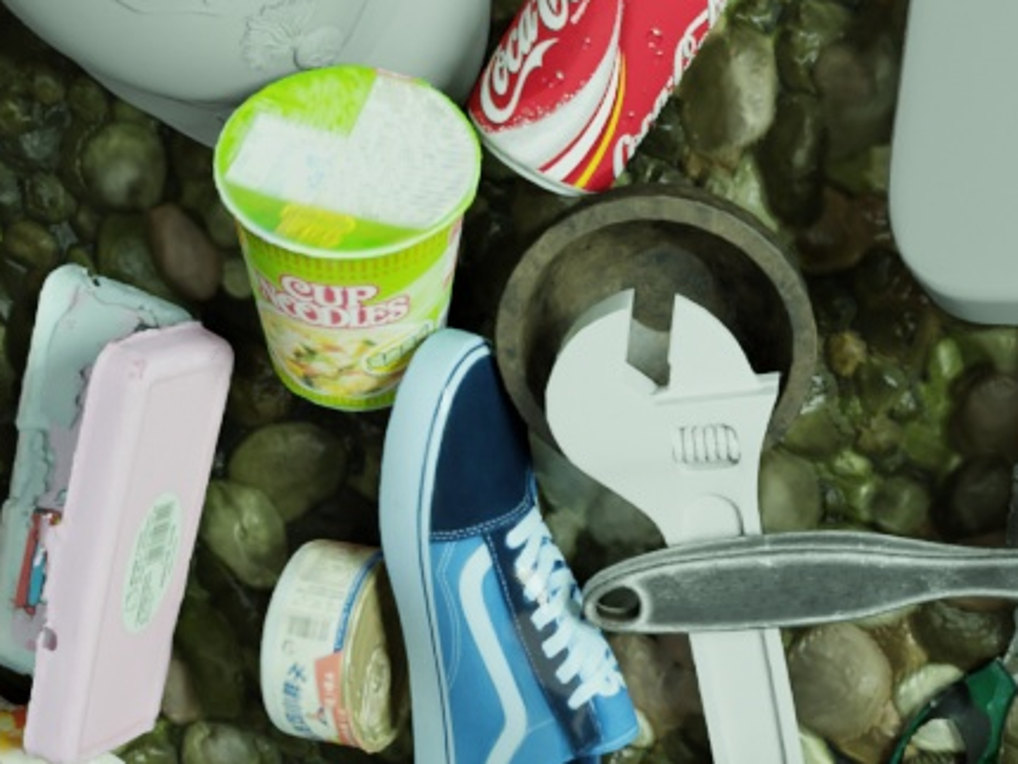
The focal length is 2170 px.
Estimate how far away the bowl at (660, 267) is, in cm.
83.9
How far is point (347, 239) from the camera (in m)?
0.79
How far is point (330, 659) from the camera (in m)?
0.90
